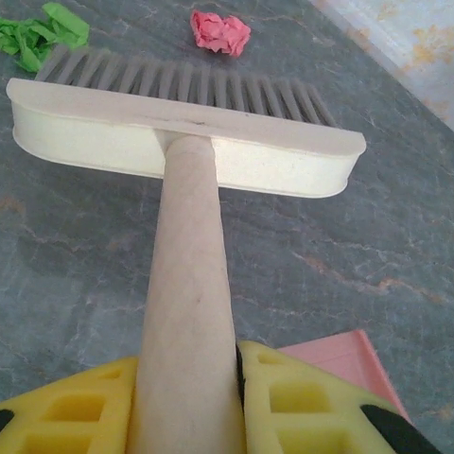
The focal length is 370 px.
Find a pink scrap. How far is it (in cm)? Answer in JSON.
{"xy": [217, 33], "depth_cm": 33.8}
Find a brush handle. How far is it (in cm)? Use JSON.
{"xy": [187, 406], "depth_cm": 6.8}
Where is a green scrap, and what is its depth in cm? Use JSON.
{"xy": [29, 38], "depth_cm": 26.8}
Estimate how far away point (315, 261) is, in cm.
31.3
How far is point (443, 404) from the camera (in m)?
0.31
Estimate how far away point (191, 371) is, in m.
0.07
